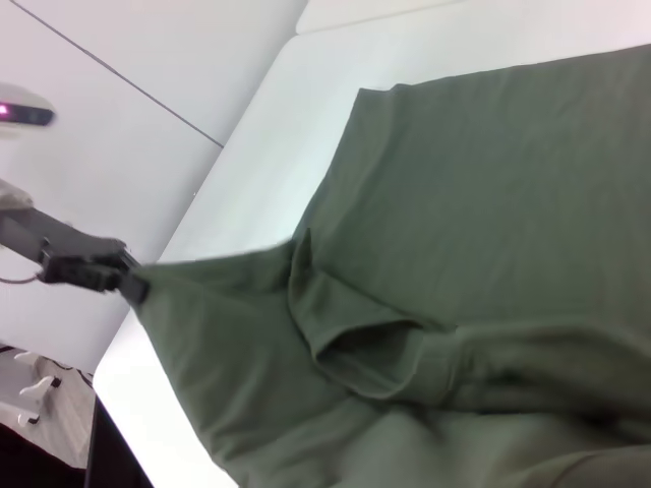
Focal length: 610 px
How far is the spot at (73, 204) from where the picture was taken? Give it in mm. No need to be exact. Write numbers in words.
eight hundred fifty-one millimetres
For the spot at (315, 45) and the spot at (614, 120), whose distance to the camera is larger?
the spot at (315, 45)
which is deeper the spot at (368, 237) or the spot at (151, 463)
the spot at (151, 463)
